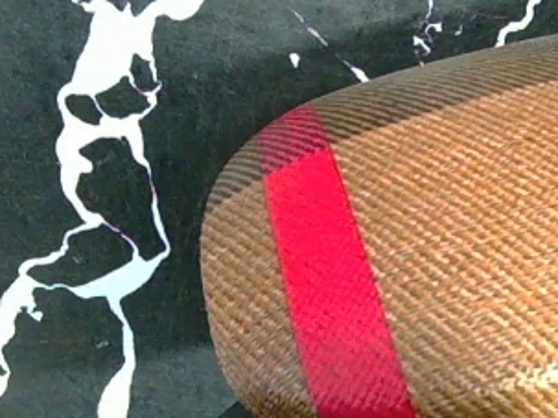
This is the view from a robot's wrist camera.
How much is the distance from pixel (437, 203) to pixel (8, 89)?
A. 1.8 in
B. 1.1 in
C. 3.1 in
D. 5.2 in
C

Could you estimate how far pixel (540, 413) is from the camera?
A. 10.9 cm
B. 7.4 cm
B

